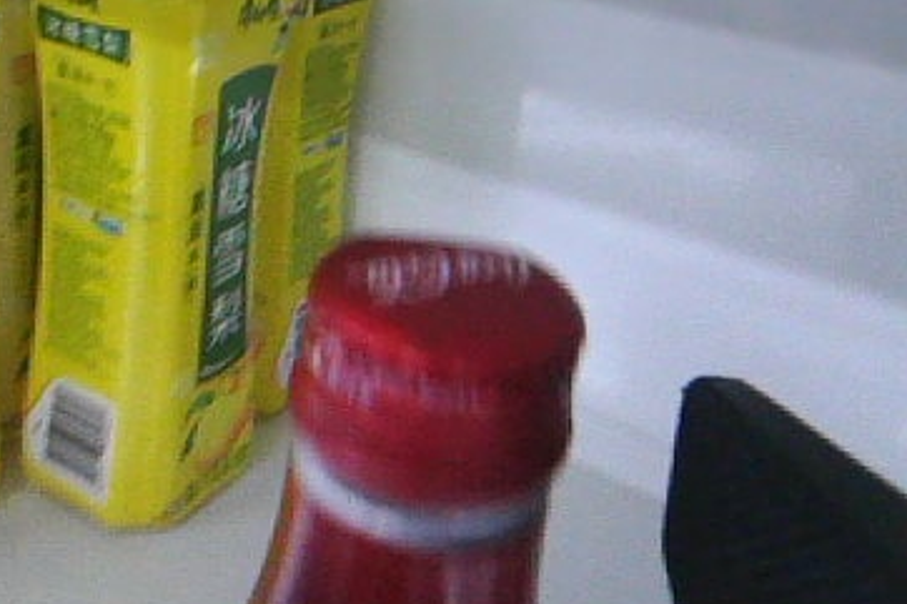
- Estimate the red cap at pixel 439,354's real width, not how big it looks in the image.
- 0.026 m
